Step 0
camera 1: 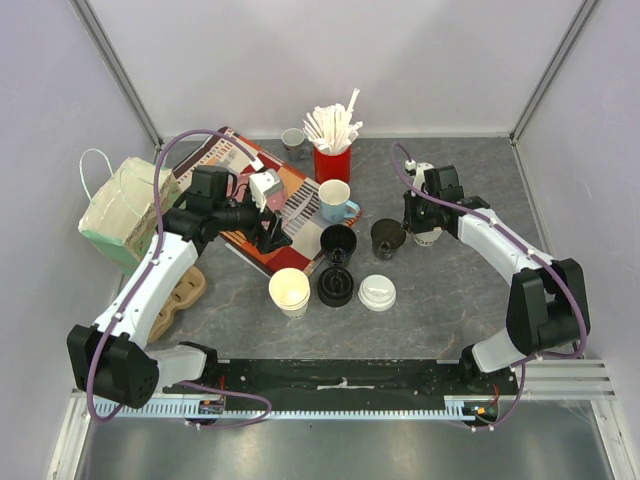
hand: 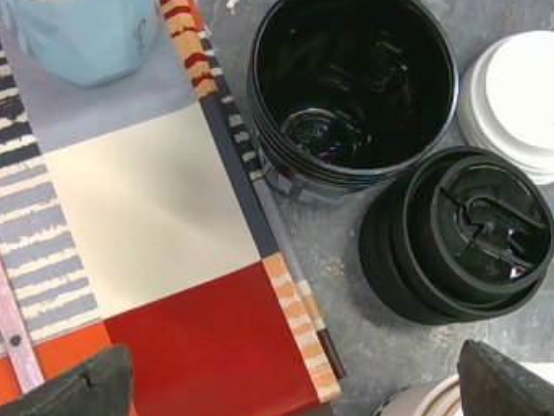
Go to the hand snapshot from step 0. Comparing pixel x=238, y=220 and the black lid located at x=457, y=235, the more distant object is pixel x=238, y=220.
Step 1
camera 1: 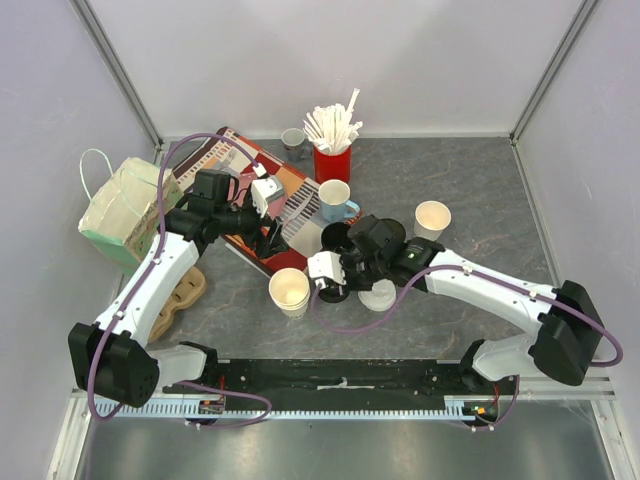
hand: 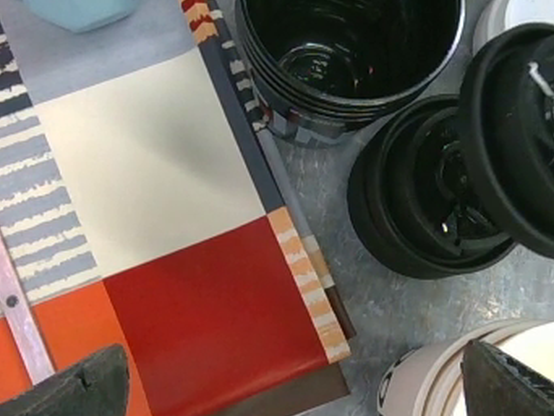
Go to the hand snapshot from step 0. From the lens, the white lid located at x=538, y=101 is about 364 mm away.
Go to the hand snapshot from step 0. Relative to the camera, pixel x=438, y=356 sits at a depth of 356 mm.
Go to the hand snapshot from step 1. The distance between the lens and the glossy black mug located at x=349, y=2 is 311 mm.
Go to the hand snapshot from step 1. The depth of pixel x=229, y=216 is 337 mm.
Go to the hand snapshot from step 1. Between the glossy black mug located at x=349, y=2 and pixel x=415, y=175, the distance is 89 mm.
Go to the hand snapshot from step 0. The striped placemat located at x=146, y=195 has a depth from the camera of 358 mm.
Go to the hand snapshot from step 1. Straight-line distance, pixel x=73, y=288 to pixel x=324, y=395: 141 mm.
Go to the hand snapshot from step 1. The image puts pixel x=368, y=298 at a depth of 341 mm.
